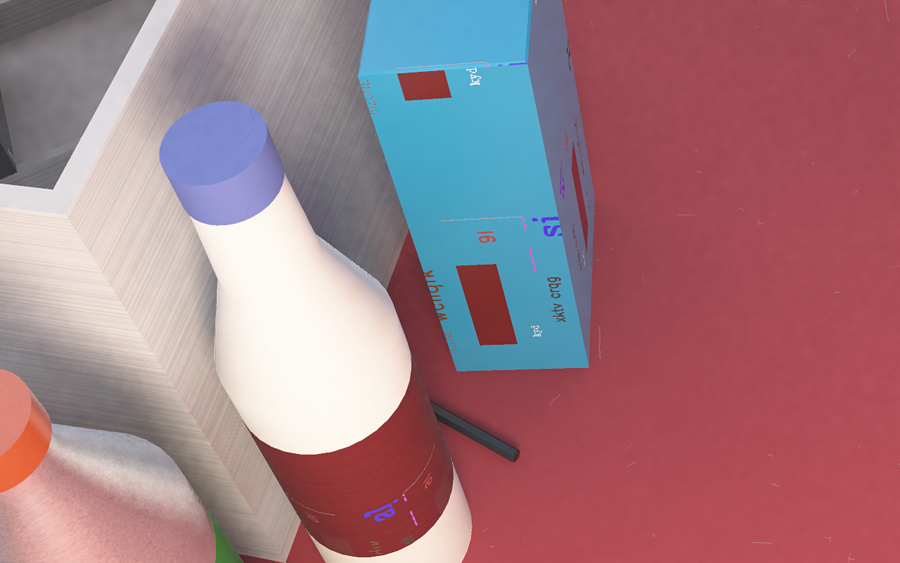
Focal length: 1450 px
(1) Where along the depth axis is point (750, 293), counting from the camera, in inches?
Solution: 23.9 inches.
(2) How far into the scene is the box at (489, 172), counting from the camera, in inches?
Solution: 19.8 inches.
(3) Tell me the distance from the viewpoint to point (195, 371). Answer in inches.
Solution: 19.0 inches.
